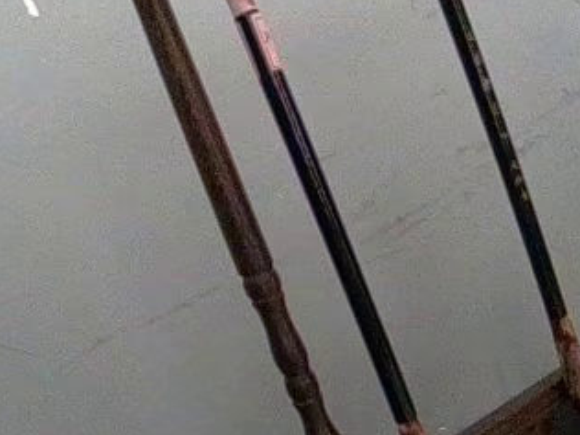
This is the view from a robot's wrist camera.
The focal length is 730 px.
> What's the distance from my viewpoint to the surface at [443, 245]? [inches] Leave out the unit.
18.1
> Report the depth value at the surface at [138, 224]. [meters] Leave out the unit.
0.393
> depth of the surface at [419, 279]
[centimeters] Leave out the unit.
45.4
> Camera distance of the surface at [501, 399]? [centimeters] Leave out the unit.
47.7
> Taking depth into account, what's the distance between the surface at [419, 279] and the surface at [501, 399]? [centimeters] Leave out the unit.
10.4
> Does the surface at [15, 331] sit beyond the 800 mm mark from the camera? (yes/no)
No
